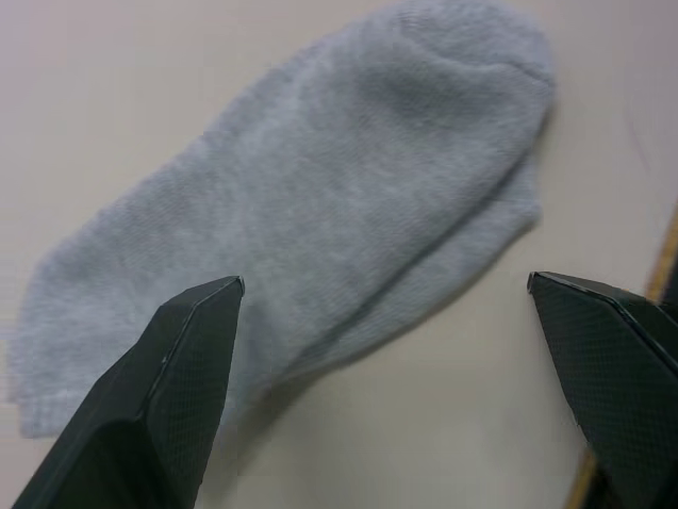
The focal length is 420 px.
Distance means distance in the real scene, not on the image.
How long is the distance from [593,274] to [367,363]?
0.060 meters

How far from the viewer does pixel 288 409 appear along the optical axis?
11.8cm

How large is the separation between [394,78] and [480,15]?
1.01 inches

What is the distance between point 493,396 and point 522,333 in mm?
17

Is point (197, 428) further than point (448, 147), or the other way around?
point (448, 147)

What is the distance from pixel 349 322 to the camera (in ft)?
0.363

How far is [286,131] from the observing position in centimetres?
11.9

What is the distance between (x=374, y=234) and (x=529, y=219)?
0.129ft

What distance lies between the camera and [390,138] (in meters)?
0.110

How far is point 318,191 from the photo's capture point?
0.113m

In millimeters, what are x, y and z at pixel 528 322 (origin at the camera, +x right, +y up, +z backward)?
(46, -17, -103)

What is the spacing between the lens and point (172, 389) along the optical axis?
63 millimetres

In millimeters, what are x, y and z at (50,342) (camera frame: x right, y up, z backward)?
(-82, -25, -119)

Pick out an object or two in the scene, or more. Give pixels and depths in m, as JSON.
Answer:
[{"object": "socks", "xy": [307, 213], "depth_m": 0.114}]

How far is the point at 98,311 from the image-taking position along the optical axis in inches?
4.73

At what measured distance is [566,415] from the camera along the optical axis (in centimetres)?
9.4

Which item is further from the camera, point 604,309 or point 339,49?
point 339,49

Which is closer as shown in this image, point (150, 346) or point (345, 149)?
point (150, 346)
